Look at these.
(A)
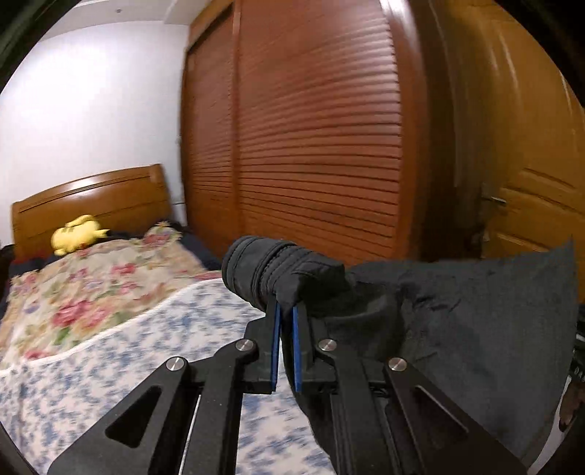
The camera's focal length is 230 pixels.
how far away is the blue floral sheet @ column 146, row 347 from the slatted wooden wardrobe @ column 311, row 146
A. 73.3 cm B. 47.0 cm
A
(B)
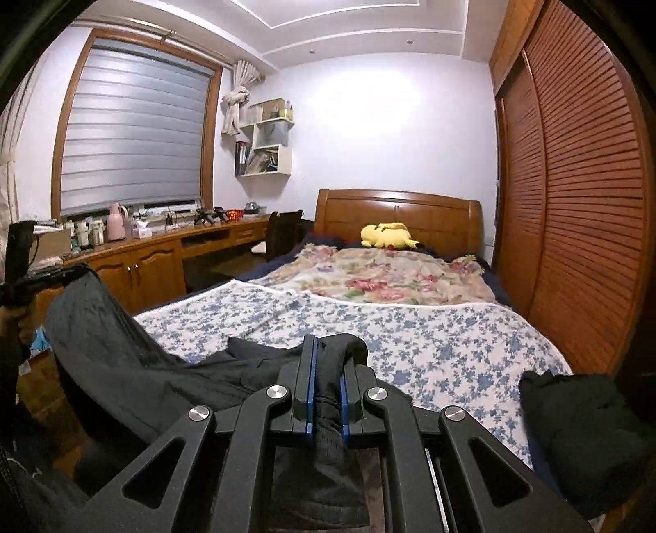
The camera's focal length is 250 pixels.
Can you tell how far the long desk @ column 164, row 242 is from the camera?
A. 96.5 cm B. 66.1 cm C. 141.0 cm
C
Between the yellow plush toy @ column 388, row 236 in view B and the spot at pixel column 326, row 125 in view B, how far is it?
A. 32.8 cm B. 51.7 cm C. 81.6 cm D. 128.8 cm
D
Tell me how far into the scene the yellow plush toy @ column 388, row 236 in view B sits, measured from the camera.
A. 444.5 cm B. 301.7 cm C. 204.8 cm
C
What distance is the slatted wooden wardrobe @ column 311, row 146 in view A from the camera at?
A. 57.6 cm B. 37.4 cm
A
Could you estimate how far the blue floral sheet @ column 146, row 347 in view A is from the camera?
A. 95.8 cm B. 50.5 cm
B
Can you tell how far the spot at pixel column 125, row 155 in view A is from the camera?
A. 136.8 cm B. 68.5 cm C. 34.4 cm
A
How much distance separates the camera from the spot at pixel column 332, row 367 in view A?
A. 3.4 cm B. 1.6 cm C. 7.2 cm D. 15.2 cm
C
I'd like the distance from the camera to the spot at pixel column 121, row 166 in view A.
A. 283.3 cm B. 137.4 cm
B
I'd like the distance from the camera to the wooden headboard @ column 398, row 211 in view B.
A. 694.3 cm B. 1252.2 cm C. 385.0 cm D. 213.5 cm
D
